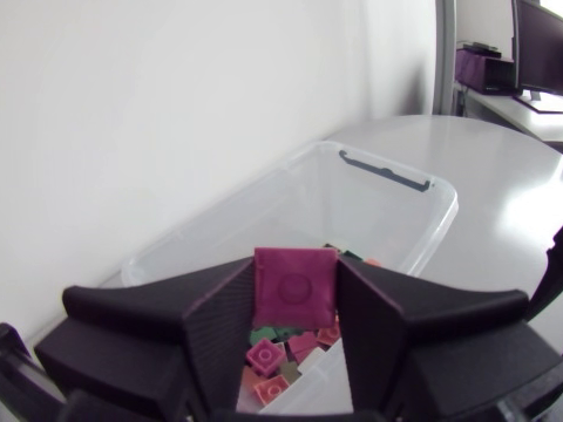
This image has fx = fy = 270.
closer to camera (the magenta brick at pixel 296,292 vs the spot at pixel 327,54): the magenta brick at pixel 296,292
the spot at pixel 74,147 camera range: 31.9 centimetres
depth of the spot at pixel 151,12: 30.5 centimetres
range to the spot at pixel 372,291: 6.1 centimetres
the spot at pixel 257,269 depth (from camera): 9.8 centimetres
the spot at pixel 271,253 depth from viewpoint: 9.8 centimetres
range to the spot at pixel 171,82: 39.4 centimetres
